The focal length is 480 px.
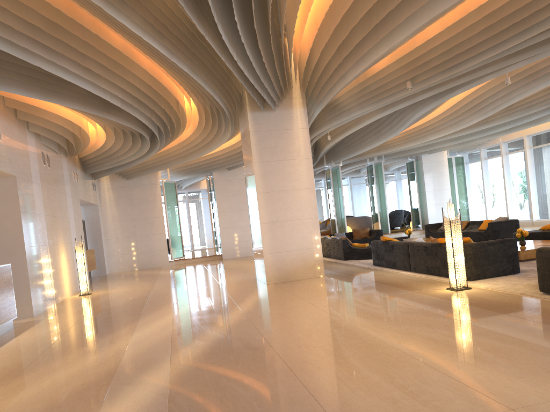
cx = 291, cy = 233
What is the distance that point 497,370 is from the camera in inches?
136

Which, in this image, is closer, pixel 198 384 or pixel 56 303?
pixel 198 384

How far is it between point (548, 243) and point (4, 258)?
10398mm

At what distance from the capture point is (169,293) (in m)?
10.0

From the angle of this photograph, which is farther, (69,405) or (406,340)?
(406,340)

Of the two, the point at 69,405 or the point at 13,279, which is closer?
the point at 69,405

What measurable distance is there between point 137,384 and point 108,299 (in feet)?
21.8

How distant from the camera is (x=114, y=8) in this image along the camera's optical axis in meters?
4.86

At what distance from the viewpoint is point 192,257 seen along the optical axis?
19.2 meters

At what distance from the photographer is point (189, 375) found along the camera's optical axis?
4.15m

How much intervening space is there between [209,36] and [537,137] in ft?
52.4

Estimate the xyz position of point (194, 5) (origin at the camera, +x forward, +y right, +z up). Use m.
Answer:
(5.16, -1.05, 2.47)

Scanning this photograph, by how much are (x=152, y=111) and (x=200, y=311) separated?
15.2 ft

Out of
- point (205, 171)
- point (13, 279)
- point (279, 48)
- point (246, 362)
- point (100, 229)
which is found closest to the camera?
point (246, 362)

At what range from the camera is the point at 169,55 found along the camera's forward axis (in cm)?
615

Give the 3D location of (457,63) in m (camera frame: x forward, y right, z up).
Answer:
(8.26, 2.88, 2.95)

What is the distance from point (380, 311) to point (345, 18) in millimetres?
4060

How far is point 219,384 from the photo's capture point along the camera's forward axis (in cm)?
383

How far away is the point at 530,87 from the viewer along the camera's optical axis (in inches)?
415

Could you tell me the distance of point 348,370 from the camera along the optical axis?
3.82m

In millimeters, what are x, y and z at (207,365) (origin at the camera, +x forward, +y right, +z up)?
(4397, -775, -1221)

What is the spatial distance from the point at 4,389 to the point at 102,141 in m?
10.1

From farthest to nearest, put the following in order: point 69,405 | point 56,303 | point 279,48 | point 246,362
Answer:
point 56,303, point 279,48, point 246,362, point 69,405
